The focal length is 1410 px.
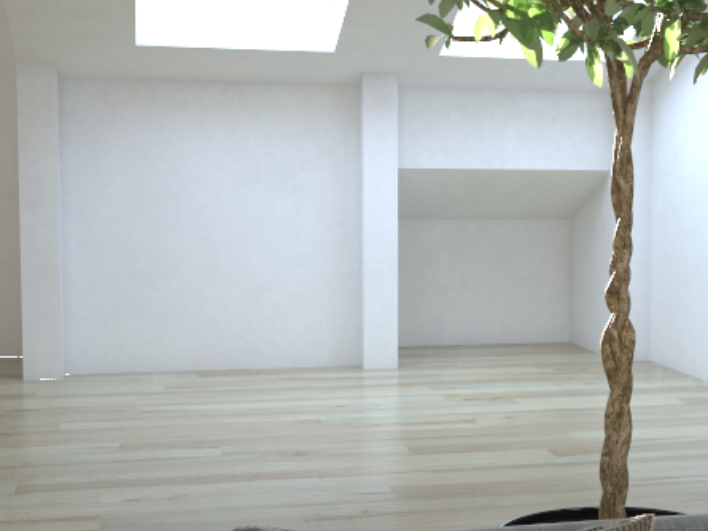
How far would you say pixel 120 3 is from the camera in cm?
734

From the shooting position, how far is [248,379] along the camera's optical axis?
798 cm

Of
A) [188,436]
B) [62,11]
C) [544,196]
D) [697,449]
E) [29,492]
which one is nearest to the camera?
[29,492]

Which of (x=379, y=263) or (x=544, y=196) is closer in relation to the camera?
(x=379, y=263)

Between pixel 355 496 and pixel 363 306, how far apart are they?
3.27 metres

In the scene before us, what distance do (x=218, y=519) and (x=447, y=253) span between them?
15.7ft

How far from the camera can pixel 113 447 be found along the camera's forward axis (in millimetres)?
6082

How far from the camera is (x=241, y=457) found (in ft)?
19.1

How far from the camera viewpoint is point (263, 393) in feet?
24.5

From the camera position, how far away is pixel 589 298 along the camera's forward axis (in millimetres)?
9081

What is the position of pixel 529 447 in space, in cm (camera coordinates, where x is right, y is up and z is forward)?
(73, -77, 590)

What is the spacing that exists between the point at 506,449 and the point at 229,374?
266 cm

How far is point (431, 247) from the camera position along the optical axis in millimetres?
9352

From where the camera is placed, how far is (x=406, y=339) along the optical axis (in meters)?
9.36

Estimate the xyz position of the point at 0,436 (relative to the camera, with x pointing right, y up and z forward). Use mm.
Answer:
(-1499, -739, 6383)

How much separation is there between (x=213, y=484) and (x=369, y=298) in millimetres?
3073

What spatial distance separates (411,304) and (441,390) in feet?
6.28

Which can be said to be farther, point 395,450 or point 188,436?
point 188,436

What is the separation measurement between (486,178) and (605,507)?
644cm

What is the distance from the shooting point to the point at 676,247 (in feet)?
26.5

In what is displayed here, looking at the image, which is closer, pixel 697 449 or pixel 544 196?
pixel 697 449

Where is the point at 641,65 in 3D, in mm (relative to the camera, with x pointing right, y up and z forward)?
(465, 325, 2256)

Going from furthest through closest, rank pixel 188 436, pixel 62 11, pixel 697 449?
1. pixel 62 11
2. pixel 188 436
3. pixel 697 449
